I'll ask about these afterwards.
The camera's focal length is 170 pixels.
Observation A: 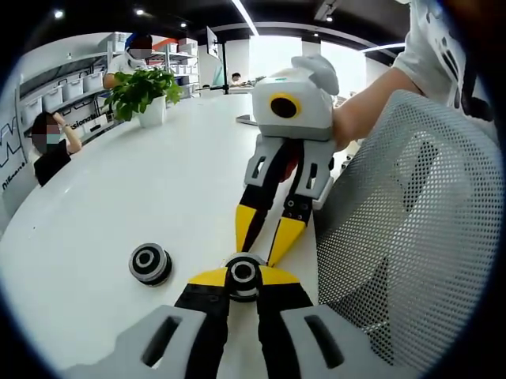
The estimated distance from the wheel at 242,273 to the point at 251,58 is 5472 millimeters.
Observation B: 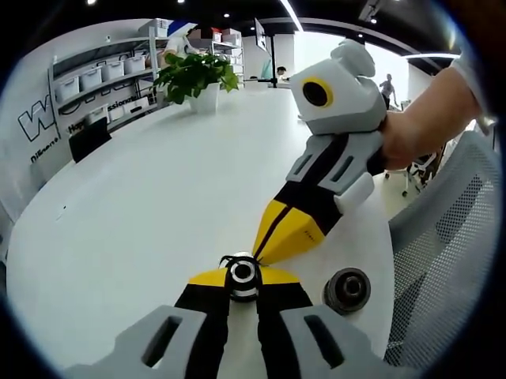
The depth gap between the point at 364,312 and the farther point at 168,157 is 232 millimeters.
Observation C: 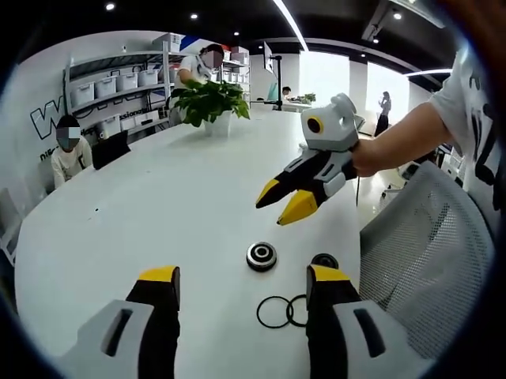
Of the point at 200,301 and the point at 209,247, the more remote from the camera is the point at 209,247.
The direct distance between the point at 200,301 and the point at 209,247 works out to 92 millimeters.
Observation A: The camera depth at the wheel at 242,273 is 125 millimeters.
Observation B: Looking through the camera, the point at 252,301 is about 118 millimeters away.
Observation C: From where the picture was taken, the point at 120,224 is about 278 millimeters away.
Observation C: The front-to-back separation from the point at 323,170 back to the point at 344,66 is 3189 millimeters.
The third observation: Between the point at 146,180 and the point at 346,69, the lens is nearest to the point at 146,180.
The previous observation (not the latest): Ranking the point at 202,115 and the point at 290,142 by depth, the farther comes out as the point at 202,115.
